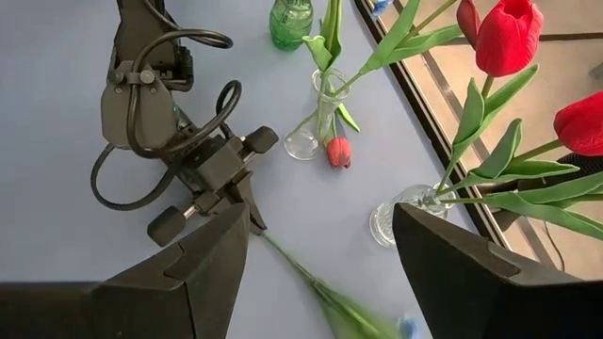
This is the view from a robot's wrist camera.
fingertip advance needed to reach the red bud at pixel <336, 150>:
13.0 inches
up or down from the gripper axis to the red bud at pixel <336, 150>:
down
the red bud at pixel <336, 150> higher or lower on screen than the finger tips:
higher
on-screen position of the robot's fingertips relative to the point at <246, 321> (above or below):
above
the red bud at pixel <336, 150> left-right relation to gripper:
right
